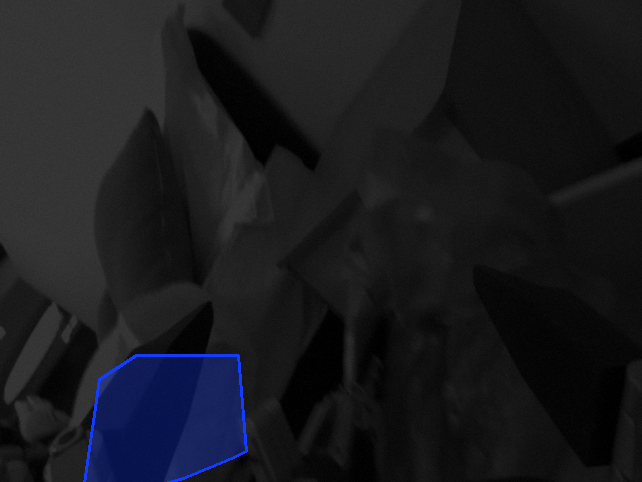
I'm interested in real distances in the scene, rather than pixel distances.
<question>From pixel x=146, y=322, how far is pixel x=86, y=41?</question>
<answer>roughly 830 millimeters</answer>
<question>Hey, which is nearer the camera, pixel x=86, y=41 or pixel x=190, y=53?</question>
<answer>Pixel x=190, y=53 is closer.</answer>
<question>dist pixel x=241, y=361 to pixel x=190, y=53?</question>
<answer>Roughly 543 millimeters.</answer>
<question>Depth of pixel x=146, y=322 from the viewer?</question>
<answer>Looks like 440 millimeters.</answer>
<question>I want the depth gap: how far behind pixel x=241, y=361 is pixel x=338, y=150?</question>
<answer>Something like 86 millimeters.</answer>
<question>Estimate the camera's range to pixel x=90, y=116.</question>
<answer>1114 millimeters or so.</answer>
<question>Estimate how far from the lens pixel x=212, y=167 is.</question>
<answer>Depth: 736 millimeters.</answer>
